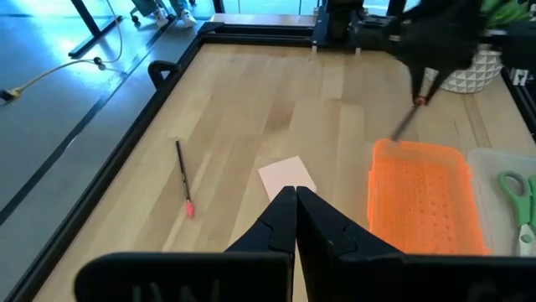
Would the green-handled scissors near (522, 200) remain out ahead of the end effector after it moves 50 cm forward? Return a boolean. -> false
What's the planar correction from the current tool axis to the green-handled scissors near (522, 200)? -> It's 348 mm to the right and 137 mm down in the gripper's frame.
